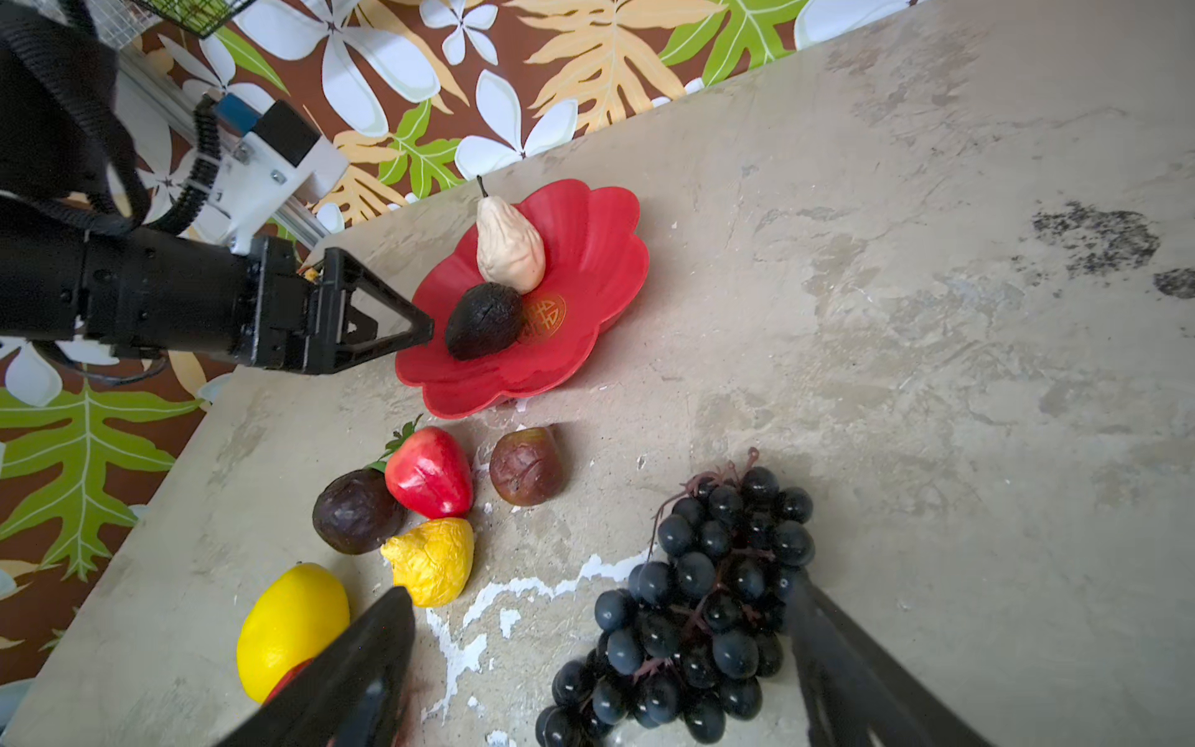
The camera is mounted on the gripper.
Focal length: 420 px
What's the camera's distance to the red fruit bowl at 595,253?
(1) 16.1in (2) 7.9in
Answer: (1) 16.1in
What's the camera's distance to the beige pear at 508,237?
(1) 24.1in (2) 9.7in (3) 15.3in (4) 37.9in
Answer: (3) 15.3in
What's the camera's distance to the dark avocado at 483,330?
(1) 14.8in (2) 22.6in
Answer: (1) 14.8in
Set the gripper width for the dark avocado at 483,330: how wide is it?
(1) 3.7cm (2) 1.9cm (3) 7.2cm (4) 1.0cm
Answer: (3) 7.2cm
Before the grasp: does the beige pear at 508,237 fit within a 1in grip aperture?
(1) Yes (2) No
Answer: (2) No
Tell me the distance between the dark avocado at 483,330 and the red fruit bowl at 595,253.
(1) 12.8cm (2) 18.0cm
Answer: (1) 12.8cm
